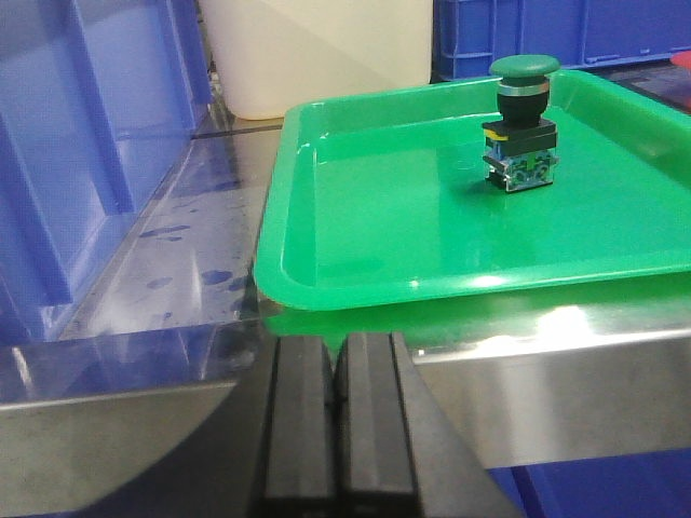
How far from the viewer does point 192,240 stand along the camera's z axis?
33.4 centimetres

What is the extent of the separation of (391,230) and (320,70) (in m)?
0.276

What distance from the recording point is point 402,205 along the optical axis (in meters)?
0.339

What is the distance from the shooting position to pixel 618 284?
20.9 centimetres

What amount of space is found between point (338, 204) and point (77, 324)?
16.9 cm

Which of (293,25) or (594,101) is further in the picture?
(293,25)

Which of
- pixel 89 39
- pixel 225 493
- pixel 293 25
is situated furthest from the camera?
pixel 293 25

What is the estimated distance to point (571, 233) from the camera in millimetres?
283

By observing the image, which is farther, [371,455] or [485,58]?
[485,58]

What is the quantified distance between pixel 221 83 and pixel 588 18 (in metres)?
0.380

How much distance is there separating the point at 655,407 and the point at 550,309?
48mm

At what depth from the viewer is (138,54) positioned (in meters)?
0.402

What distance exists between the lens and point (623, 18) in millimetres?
546

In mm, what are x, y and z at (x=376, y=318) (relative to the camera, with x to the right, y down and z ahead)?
(17, 33, 208)

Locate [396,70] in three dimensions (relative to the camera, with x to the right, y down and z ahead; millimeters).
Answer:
(65, -167, 540)

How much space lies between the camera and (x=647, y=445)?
19.3 cm

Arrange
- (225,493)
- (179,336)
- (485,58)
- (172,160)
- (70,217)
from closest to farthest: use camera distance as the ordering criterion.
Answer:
1. (225,493)
2. (179,336)
3. (70,217)
4. (172,160)
5. (485,58)

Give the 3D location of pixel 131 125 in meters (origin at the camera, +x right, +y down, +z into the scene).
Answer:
(-0.141, -0.077, 0.375)

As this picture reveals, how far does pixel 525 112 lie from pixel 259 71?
300mm

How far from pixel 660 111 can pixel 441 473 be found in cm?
35.2

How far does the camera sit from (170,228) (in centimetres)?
35.3

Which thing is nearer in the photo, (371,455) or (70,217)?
(371,455)

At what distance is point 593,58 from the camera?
56.2cm
